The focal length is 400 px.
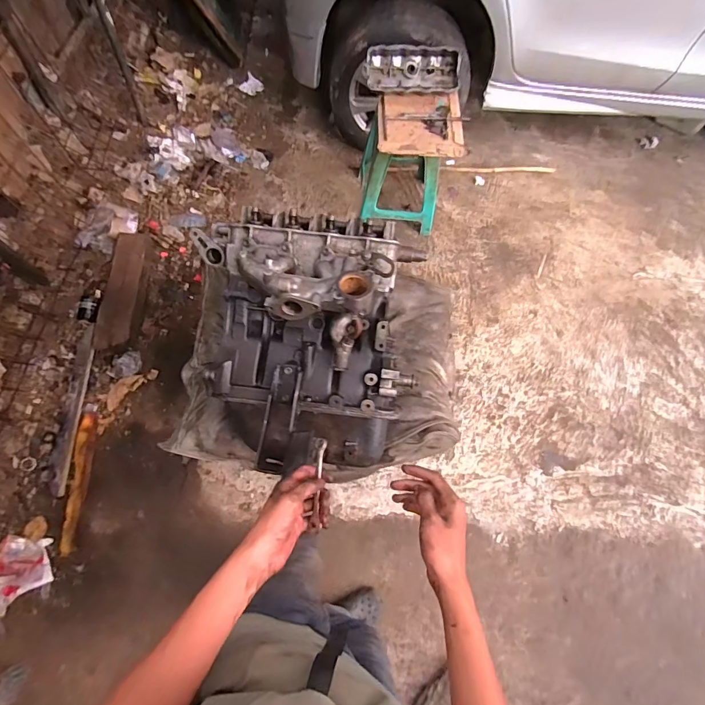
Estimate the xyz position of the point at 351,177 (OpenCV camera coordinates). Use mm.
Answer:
(-4, -773, 1770)

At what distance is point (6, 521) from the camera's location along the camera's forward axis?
121.3 cm

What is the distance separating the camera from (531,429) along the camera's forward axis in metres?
1.47

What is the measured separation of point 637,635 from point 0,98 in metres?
2.37

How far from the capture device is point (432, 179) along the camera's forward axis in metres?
1.46

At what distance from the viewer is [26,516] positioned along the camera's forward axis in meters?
1.23

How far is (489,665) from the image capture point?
1.285 ft

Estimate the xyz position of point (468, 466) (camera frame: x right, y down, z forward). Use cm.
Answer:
(40.8, 40.0, 140.6)

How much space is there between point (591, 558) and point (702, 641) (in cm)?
36.7

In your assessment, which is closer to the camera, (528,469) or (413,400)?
(413,400)

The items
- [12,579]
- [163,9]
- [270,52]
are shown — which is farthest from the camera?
[270,52]

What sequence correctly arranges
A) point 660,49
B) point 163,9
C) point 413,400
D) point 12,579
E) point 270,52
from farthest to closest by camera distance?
point 270,52, point 163,9, point 660,49, point 12,579, point 413,400

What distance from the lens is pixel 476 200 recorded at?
179.9 centimetres

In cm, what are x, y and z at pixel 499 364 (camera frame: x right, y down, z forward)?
(57.0, 4.6, 155.9)

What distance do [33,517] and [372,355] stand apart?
4.011ft

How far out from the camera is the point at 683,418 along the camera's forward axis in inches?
58.55

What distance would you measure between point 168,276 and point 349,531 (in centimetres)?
113.9

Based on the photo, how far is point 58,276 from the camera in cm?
136.5

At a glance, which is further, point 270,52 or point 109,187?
point 270,52

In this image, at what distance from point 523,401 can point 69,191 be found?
5.966ft

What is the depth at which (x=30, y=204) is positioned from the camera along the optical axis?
51.88 inches

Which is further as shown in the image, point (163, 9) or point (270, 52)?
point (270, 52)

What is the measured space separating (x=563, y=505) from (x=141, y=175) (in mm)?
1975
